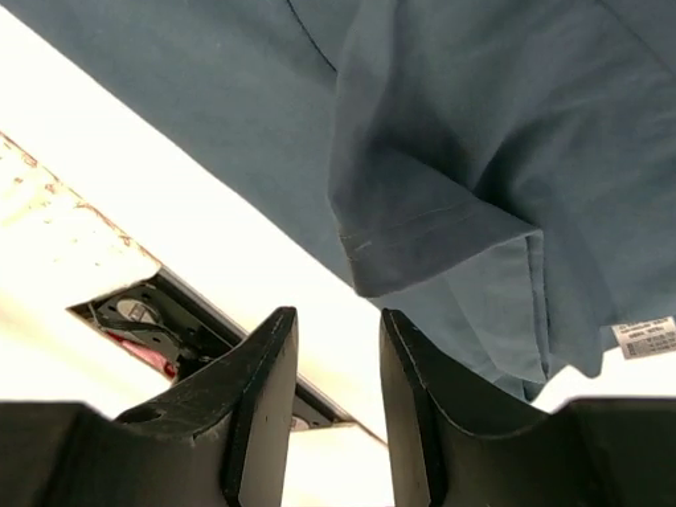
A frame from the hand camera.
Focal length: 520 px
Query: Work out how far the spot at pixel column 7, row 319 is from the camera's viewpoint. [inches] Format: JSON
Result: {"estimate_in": 16.5}
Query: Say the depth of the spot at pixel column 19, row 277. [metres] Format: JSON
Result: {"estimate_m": 0.358}
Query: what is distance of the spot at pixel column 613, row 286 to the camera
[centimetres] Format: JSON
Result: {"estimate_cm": 23.0}
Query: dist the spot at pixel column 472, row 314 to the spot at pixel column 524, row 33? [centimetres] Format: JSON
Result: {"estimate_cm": 12.7}
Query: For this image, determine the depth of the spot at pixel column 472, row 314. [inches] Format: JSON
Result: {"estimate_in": 9.5}
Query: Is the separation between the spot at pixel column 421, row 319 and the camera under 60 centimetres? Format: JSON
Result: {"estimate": true}
